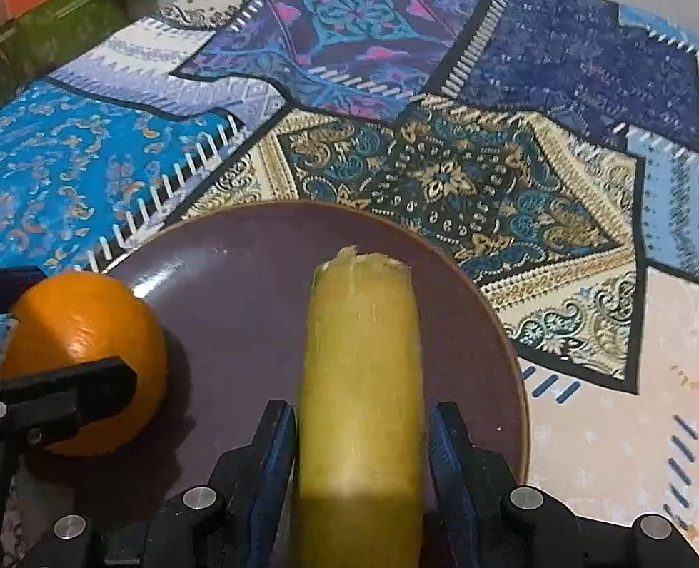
How far is the spot at (333, 63) located from the spot at (263, 40) in cm? Use a full sentence.
Answer:
The spot at (263, 40) lies at a distance from the spot at (333, 63) of about 6.0 centimeters.
Depth of the spot at (42, 303) from the viewer in cm? Use a full sentence.
Answer:
Looking through the camera, the spot at (42, 303) is about 12.3 centimeters away.
What is the Euclidean distance between the spot at (116, 113) and the spot at (164, 290) in cm? Use a full sentence.
Answer:
As the crow flies, the spot at (116, 113) to the spot at (164, 290) is 19.0 centimeters.
Could you estimate how far the spot at (614, 317) is from the camera in cm? Use a full sentence.
Answer:
The camera's distance to the spot at (614, 317) comes out to 17.4 centimeters.
Distance from the spot at (614, 317) to the spot at (543, 31) in cm? Use a full sentence.
Answer:
The straight-line distance between the spot at (543, 31) and the spot at (614, 317) is 28.8 centimeters.
depth of the spot at (164, 290)
Give it in cm. Use a full sentence.
Answer:
Along the camera's viewing axis, the spot at (164, 290) is 18.0 centimeters out.
Estimate how far from the lens the spot at (116, 113) is. Give it in cm. Use a full sentence.
Answer:
Measured from the camera, the spot at (116, 113) is 28.0 centimeters away.
